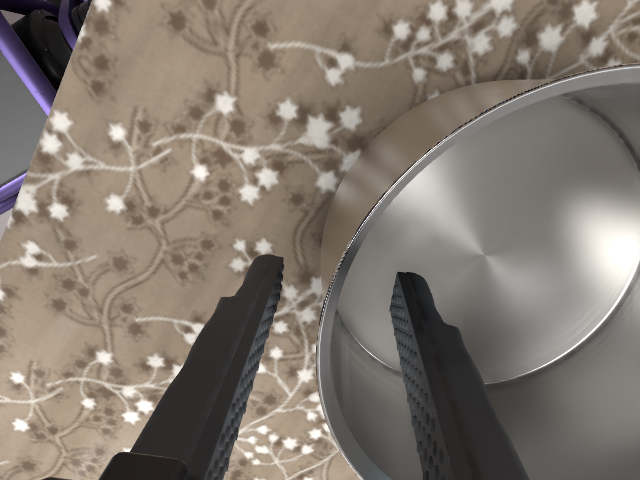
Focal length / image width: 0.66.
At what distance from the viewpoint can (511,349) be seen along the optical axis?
0.243 metres

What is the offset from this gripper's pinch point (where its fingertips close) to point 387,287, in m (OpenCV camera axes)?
(0.029, 0.008, 0.060)

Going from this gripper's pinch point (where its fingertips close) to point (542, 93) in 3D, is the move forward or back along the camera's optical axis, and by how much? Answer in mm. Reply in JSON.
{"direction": "back", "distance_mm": 54}

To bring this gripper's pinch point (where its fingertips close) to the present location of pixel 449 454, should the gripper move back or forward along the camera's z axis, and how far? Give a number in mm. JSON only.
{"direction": "back", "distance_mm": 85}

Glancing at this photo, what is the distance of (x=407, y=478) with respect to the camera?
17.3cm

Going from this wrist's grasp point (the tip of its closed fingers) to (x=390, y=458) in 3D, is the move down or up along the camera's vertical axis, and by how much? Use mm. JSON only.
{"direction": "down", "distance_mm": 72}

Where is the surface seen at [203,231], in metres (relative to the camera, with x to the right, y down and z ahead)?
(-0.059, -0.004, 0.219)

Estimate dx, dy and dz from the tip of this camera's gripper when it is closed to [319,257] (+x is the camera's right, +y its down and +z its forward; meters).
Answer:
(-0.007, -0.008, 0.059)

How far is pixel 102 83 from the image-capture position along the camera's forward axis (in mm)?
194

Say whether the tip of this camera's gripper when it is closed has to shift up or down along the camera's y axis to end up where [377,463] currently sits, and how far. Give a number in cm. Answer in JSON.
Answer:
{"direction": "down", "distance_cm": 6.8}

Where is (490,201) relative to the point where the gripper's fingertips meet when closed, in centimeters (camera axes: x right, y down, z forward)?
(7.8, -3.6, 4.5)

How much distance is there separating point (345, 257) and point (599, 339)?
189 millimetres

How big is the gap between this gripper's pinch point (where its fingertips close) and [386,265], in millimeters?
62

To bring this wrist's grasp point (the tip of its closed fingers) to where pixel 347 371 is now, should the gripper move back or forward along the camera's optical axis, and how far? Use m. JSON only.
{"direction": "forward", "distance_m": 0.028}

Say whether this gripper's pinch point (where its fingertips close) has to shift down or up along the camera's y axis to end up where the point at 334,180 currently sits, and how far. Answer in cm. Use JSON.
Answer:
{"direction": "up", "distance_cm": 4.6}

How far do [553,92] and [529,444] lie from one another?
0.568 ft

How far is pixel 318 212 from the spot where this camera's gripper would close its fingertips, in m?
0.059

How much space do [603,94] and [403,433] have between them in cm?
16.7

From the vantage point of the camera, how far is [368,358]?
9.37 inches

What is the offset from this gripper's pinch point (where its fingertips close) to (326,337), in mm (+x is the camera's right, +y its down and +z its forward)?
(-5, 15, -29)
